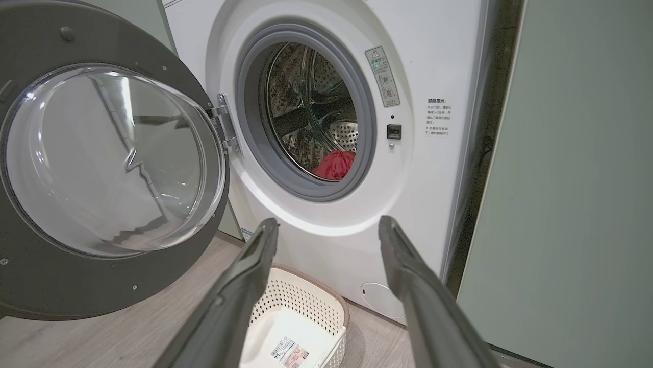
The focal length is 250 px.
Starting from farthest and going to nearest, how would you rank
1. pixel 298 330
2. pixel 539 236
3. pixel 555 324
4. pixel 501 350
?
pixel 298 330
pixel 501 350
pixel 555 324
pixel 539 236

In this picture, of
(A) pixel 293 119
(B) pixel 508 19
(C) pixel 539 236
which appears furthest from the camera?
(A) pixel 293 119

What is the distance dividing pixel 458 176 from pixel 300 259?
47.3cm

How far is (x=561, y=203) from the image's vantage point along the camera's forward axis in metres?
0.295

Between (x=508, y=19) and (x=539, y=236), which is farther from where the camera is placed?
(x=539, y=236)

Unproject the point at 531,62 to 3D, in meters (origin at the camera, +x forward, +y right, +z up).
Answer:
(0.251, 0.218, 0.127)

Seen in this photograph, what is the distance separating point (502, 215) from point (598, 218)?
0.100 m

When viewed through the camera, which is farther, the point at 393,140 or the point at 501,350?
the point at 501,350

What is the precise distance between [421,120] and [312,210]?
0.323m

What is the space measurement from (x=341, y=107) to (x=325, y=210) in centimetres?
32.2

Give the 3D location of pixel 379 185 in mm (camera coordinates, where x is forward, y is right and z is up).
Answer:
(437, 97, -3)

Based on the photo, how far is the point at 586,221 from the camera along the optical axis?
28.9 centimetres

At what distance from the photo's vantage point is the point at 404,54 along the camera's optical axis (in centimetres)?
30.1

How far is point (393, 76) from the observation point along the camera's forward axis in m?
0.336

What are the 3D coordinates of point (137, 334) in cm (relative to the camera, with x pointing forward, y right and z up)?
(68.1, -52.5, -42.4)

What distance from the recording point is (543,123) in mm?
270

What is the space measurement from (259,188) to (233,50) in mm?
314

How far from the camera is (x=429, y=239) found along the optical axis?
41.5 cm

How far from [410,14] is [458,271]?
426mm

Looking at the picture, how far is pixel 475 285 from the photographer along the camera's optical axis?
0.418 m

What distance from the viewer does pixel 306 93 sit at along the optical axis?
733mm

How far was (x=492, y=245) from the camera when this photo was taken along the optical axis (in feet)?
1.206

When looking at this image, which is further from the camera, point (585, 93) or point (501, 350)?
point (501, 350)
